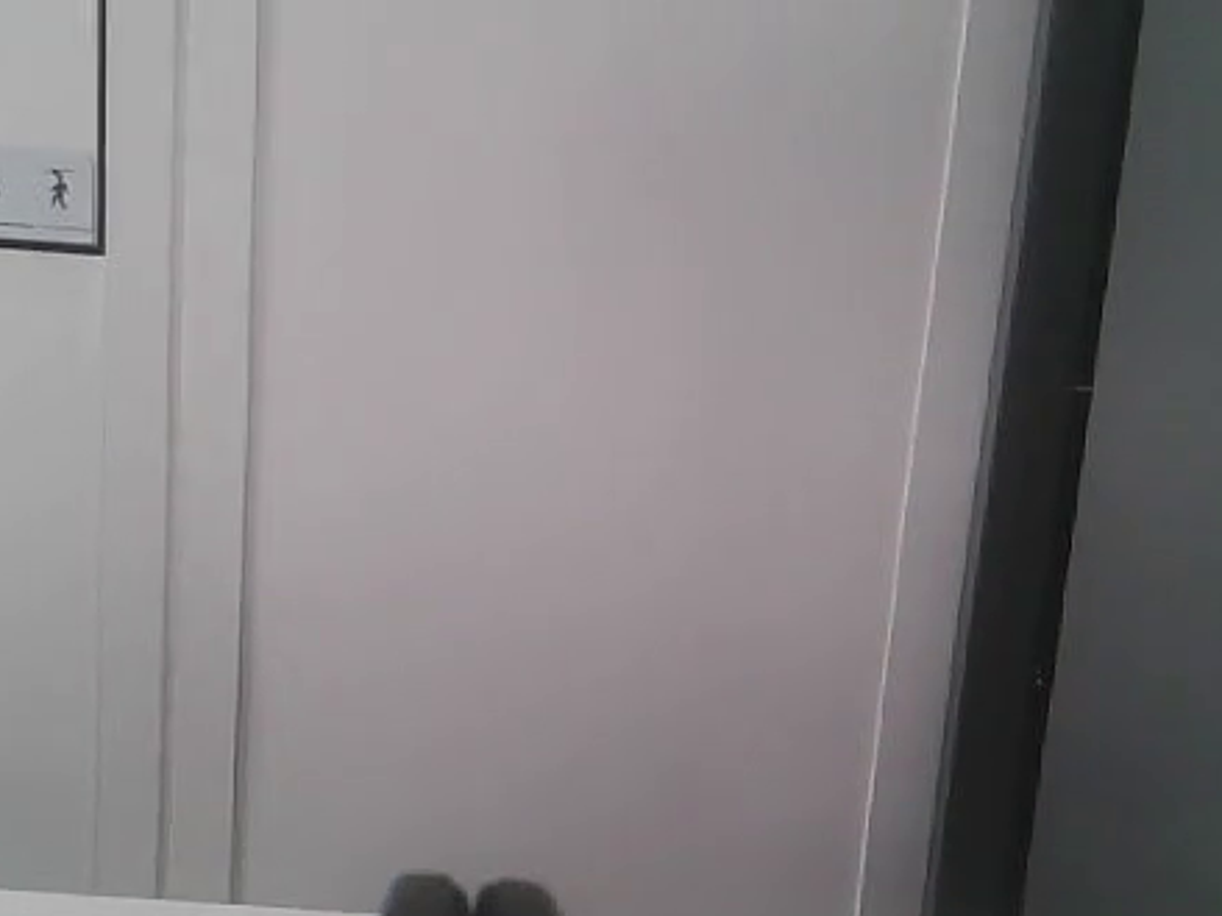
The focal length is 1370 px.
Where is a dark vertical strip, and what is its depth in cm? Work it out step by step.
Pixel: (1020, 477)
Edge pixels: (987, 471), (1078, 483)
Span in the image = √((1078 - 987)² + (483 - 471)²) = 92 px
Actual span ≈ 5.6 cm
Depth = focal length × actual span / span in the image = 1370 × 5.6 / 92 = 83.4 cm
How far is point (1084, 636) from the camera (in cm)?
88.6
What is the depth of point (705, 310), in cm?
90.0
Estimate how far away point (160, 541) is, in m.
0.955
